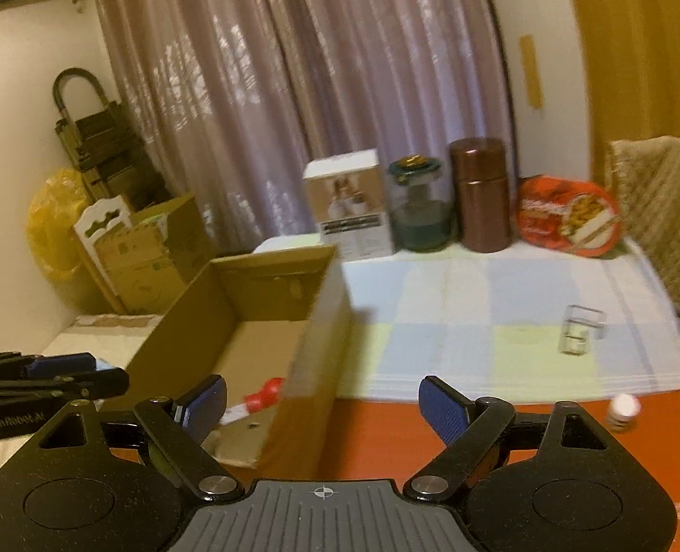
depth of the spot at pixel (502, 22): 97.1 cm
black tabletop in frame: no
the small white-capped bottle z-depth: 27.0 cm
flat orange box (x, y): (573, 420)
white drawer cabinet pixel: white drawer cabinet not found
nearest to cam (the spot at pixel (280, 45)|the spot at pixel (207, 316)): the spot at pixel (207, 316)
